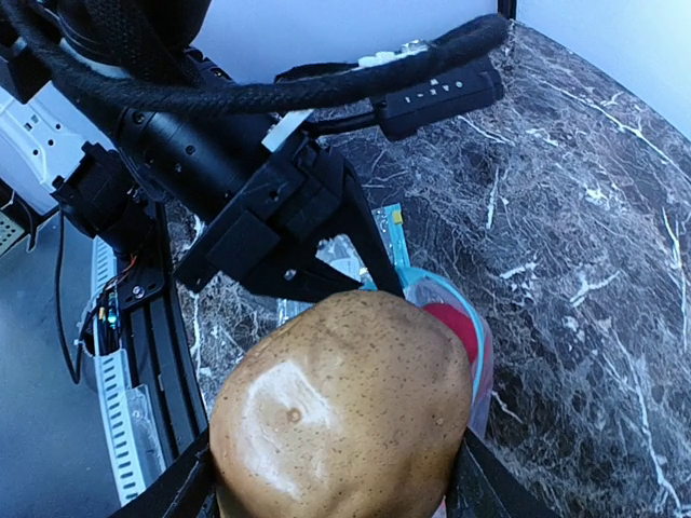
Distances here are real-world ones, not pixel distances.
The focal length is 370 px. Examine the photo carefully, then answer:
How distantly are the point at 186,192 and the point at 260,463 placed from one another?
11.0 cm

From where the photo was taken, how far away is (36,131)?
0.852ft

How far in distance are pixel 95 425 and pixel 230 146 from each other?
36.2 centimetres

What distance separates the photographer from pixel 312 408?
0.07 meters

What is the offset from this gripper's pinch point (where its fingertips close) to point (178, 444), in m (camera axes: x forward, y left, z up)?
(0.200, 0.146, -0.119)

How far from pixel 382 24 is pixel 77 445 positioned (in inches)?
29.48

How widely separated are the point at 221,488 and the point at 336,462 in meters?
0.03

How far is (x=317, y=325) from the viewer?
0.269 ft

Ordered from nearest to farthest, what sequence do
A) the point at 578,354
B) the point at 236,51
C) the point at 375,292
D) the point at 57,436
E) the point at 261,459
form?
1. the point at 261,459
2. the point at 375,292
3. the point at 578,354
4. the point at 57,436
5. the point at 236,51

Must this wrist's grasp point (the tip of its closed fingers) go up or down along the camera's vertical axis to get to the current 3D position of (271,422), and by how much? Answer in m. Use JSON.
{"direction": "up", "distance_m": 0.019}

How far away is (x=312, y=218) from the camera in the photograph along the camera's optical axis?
12.3cm

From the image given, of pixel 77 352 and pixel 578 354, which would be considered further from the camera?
pixel 77 352

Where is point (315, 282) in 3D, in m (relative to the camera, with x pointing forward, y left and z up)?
(0.172, 0.009, -0.010)

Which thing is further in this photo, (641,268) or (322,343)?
(641,268)

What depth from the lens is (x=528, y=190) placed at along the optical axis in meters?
0.36

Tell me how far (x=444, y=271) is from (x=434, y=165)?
13.5cm

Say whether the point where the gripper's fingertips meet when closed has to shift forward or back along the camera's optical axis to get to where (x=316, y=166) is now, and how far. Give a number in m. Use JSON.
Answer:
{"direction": "forward", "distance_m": 0.034}

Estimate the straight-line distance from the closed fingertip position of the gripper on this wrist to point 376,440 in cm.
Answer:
3.4

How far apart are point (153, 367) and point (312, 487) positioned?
0.34 m

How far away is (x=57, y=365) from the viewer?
362 mm

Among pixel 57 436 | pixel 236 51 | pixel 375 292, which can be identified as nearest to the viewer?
pixel 375 292

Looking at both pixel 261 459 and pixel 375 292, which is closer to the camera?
pixel 261 459

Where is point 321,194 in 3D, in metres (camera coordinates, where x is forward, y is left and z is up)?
(0.120, 0.005, 0.021)

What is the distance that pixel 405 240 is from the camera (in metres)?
0.35

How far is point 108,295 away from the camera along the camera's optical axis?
40.0 centimetres

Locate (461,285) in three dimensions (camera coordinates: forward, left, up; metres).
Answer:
(0.321, -0.114, -0.023)

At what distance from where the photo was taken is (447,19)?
57.9cm
